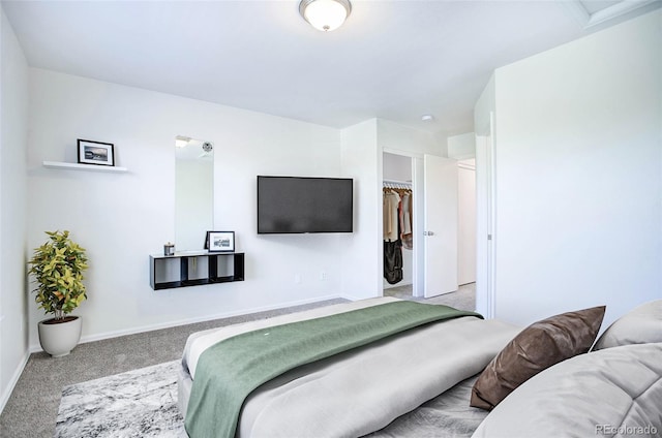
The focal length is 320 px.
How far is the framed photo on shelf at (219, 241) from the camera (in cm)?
368.2
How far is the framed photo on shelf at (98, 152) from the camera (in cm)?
302.3
